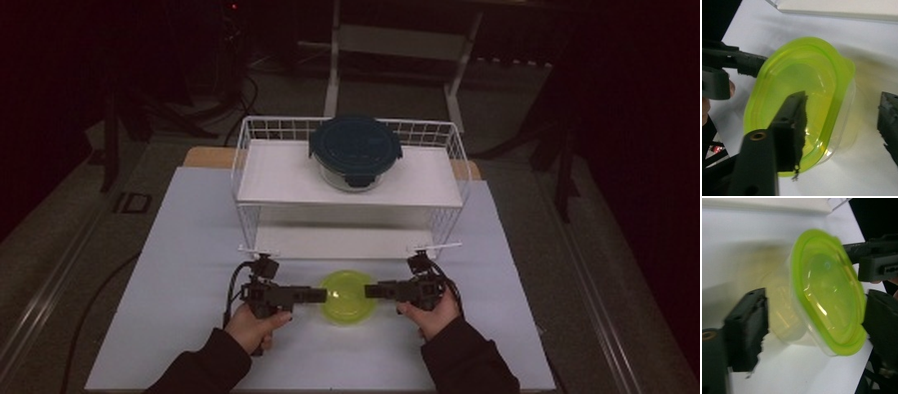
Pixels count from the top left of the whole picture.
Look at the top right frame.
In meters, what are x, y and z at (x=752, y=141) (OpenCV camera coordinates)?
(-0.017, 0.016, 0.066)

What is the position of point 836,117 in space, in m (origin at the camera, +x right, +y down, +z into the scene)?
(0.017, 0.009, 0.082)

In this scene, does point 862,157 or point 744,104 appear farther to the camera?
point 744,104

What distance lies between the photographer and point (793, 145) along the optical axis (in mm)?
71

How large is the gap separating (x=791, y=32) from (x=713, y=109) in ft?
0.798

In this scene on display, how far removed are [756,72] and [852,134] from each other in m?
0.123

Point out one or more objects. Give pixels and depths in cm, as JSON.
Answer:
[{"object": "lid", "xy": [791, 82], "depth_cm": 13.7}]

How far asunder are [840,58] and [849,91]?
19 millimetres

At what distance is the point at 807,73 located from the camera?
0.383ft

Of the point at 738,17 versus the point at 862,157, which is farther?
the point at 738,17

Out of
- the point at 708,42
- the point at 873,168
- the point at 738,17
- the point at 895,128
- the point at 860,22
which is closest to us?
the point at 895,128

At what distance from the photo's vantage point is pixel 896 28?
15.2 centimetres

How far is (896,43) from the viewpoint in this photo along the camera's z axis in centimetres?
14.8

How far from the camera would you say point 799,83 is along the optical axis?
4.94 inches

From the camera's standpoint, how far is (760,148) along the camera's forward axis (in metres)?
0.061

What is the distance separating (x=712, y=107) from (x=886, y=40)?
0.370 metres

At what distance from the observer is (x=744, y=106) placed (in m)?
0.310

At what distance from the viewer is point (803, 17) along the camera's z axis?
0.857ft
